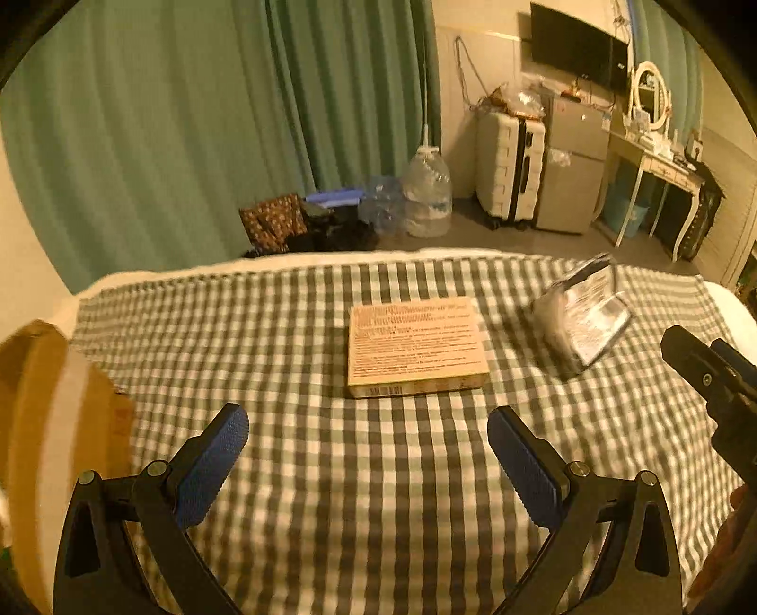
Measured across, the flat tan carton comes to 101 mm.
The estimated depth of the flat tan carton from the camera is 209 mm.
